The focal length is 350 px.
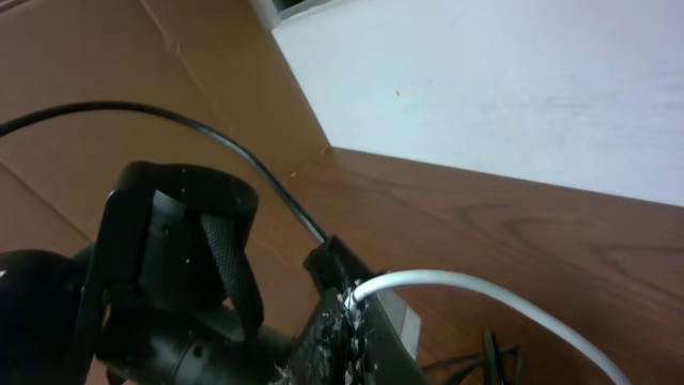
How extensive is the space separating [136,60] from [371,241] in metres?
0.595

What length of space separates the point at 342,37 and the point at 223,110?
334 mm

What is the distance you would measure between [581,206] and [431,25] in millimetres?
345

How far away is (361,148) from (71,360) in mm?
788

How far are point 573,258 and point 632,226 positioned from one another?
85 mm

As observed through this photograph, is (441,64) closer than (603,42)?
No

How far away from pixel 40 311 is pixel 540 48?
0.532 m

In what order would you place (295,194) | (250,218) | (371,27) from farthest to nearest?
(295,194) > (371,27) > (250,218)

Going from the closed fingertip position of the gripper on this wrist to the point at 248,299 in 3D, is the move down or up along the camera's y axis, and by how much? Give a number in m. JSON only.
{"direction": "down", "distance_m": 0.024}

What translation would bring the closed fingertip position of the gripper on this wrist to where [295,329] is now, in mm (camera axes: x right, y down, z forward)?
(-67, 182, 445)

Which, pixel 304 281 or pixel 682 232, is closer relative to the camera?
pixel 682 232

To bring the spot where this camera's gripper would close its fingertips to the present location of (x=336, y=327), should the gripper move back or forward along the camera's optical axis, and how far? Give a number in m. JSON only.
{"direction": "back", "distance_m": 0.020}

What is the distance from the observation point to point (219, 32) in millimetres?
778

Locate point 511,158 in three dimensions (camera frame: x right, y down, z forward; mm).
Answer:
(287, -53, 574)

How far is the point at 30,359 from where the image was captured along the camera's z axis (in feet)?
0.480

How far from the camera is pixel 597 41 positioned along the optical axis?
383 millimetres

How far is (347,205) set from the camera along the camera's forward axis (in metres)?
0.744

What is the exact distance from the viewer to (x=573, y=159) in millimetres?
495

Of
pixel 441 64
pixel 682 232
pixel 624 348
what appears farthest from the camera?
pixel 441 64

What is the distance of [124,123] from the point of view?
713 millimetres

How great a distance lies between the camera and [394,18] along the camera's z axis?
1.840ft

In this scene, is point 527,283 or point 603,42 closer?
point 603,42

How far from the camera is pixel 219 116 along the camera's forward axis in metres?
0.819

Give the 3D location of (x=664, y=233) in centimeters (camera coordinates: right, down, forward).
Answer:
(39.2, 5.1, 41.4)

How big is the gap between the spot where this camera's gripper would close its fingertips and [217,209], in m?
0.093

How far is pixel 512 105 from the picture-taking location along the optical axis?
50.9 cm

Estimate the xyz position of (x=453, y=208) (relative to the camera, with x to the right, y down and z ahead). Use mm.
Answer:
(199, 30, 602)
